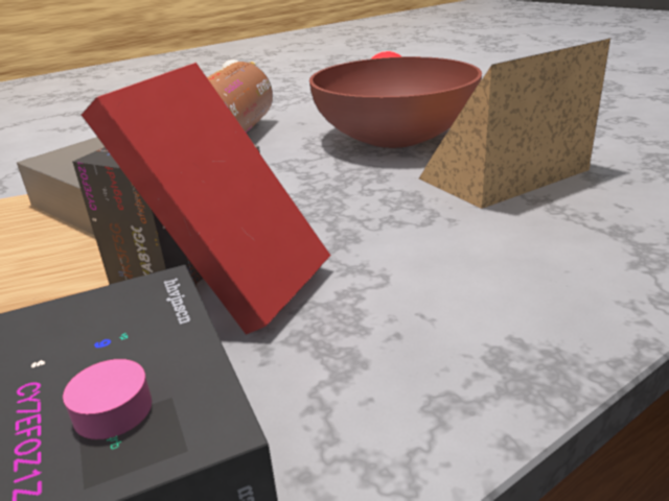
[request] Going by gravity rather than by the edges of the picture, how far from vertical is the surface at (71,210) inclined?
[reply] About 0 deg
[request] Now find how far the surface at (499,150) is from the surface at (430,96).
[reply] About 9.6 cm
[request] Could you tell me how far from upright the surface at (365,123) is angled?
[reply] About 28 deg
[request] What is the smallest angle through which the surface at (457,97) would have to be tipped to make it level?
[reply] About 84 deg
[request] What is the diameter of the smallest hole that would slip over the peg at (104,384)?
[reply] About 2.7 cm
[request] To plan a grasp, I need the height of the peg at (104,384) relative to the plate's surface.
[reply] About 1.2 cm
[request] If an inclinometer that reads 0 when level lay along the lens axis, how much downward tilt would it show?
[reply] About 29 deg
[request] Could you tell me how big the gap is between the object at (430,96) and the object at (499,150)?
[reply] About 3.9 cm
